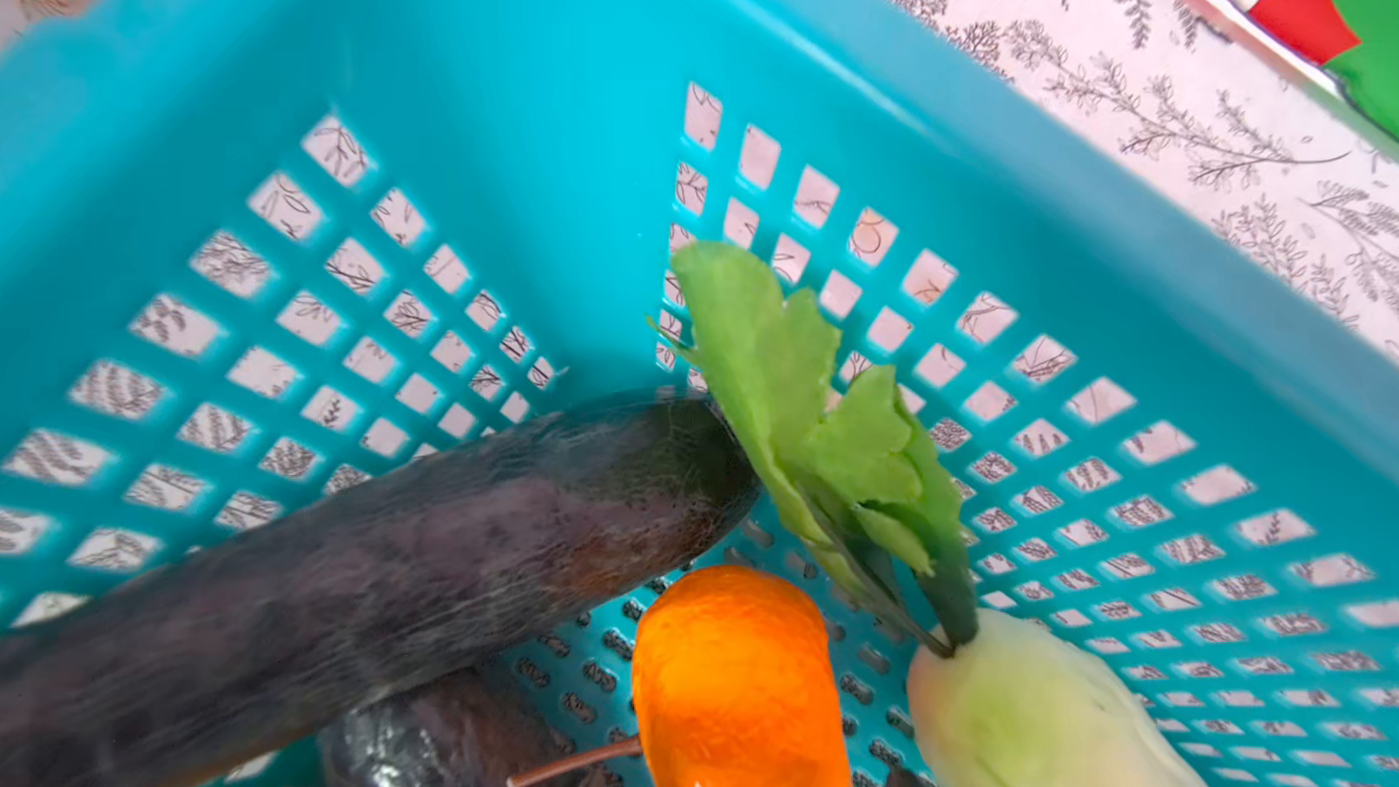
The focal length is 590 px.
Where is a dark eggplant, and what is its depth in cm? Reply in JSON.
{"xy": [112, 704], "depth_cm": 7.6}
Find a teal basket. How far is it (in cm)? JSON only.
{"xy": [314, 208], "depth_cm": 8.8}
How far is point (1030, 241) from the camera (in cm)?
7.8
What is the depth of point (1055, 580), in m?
0.13
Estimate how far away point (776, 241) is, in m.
0.10
